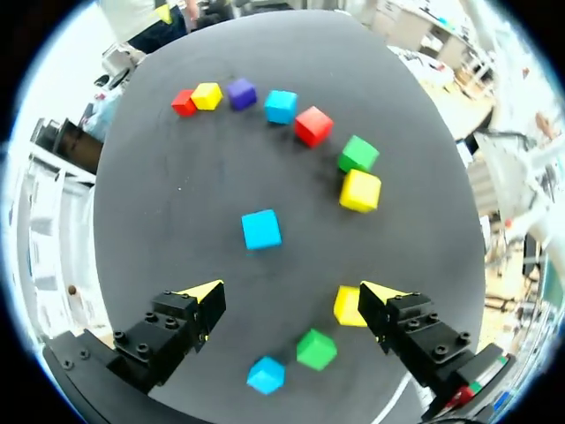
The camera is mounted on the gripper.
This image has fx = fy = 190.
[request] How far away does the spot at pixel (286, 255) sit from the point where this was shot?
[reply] 19.2 cm
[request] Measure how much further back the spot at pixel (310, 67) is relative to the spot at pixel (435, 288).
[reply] 5.5 cm
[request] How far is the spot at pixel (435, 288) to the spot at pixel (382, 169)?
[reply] 17.8 cm
